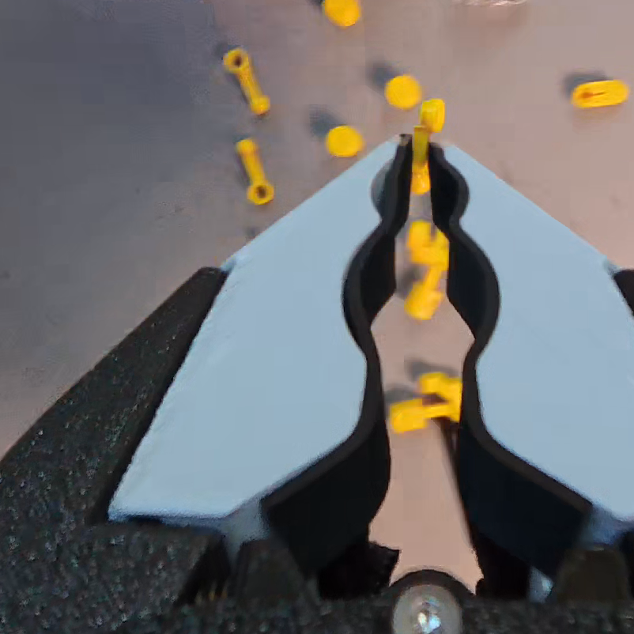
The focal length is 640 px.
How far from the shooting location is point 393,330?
22.2 cm

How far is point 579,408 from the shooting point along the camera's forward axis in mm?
73

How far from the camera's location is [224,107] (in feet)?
0.725

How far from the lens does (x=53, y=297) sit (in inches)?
9.85

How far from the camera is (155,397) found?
0.272ft

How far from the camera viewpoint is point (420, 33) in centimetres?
19.9

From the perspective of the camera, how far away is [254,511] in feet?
0.230
